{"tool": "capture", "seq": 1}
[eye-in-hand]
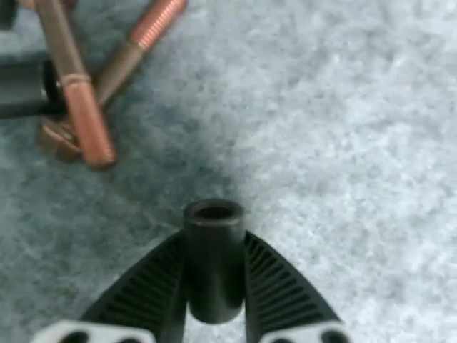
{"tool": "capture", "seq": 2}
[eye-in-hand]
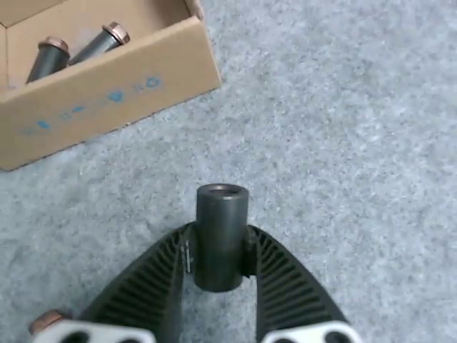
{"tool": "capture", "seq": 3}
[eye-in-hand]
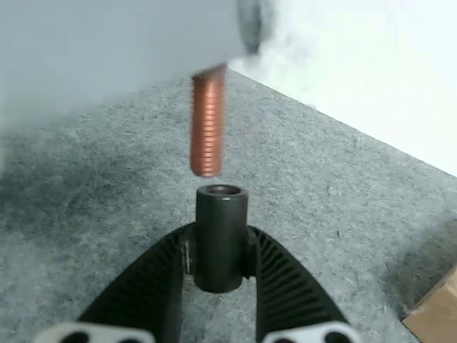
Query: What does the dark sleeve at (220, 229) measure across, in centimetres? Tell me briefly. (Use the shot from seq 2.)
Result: The estimated width of the dark sleeve at (220, 229) is 1.9 cm.
